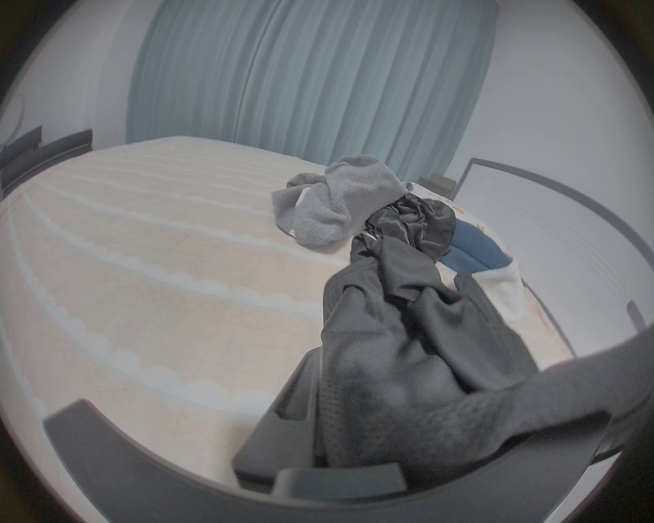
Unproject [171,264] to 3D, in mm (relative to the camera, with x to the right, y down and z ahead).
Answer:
(-137, 3, 125)

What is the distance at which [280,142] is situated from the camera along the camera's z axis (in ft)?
3.810

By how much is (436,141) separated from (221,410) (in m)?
1.739

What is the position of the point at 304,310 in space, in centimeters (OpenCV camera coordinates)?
(-1.8, 4.0, 14.0)

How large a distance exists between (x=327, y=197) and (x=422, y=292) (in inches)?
5.89

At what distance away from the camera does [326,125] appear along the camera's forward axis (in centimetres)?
107.9

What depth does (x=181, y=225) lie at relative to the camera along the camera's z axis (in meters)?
0.167

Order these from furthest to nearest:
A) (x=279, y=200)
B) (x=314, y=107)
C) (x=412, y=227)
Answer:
(x=314, y=107) → (x=412, y=227) → (x=279, y=200)

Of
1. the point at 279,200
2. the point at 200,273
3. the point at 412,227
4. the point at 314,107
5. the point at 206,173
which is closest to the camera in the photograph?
the point at 200,273

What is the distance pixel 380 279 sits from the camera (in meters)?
0.162

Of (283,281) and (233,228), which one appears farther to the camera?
(233,228)

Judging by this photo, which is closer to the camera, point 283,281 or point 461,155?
point 283,281

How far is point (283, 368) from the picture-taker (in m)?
0.099

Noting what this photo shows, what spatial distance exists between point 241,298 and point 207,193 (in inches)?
8.92

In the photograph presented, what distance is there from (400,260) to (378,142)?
4.388ft

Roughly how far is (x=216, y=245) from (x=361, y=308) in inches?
6.00

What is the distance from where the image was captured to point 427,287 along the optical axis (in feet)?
0.473

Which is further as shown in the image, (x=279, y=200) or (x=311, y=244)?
(x=279, y=200)

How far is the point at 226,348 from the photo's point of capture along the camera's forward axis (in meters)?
0.095

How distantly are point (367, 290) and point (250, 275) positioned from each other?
0.102 meters

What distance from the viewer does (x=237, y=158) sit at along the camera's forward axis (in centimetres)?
52.6

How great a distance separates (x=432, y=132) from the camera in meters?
1.063

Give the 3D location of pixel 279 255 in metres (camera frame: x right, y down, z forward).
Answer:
(-0.050, -0.007, 0.186)
